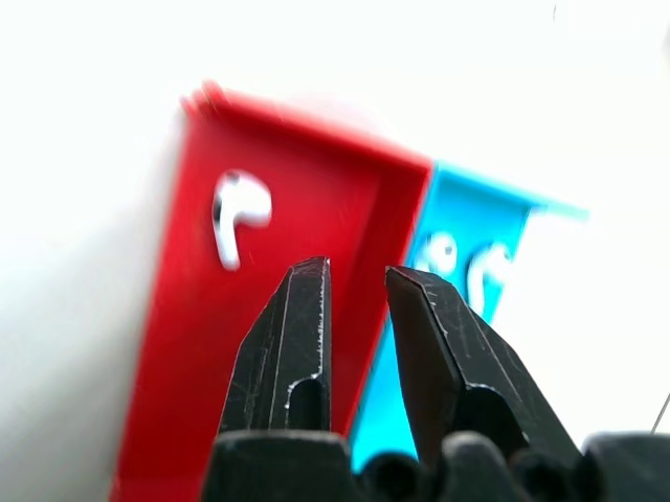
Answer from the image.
Query: If I'm looking through this camera, how far away is the red tray located at (x=304, y=189) in cm? Reply in plain English.
Result: The camera sees the red tray located at (x=304, y=189) at a depth of 14.1 centimetres.
Query: If I'm looking through this camera, how far away is the blue tray located at (x=460, y=209) in cm? Reply in plain English.
Result: The camera sees the blue tray located at (x=460, y=209) at a depth of 16.2 centimetres.
Query: If I'm looking through this camera, how far away is pixel (x=431, y=30) in cm? Reply in plain English.
Result: The camera sees pixel (x=431, y=30) at a depth of 14.7 centimetres.
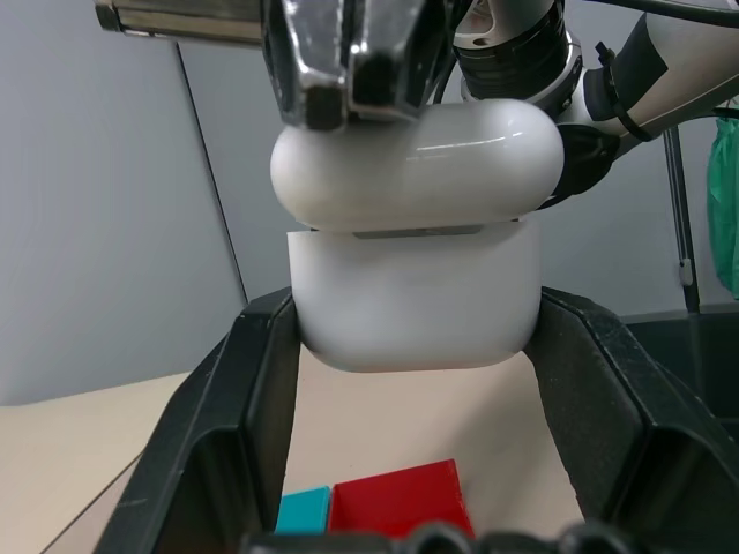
Query: If I'm looking through this camera, how far away is the white case located at (x=416, y=289) in cm? Reply in plain English.
Result: The camera sees the white case located at (x=416, y=289) at a depth of 8.2 centimetres.
Query: If I'm looking through this camera, how far away is pixel (x=634, y=455) in cm? Reply in plain English.
Result: The camera sees pixel (x=634, y=455) at a depth of 5.9 centimetres.
Query: If I'm looking through this camera, how far away is pixel (x=582, y=369) in cm? Reply in plain English.
Result: The camera sees pixel (x=582, y=369) at a depth of 7.1 centimetres.
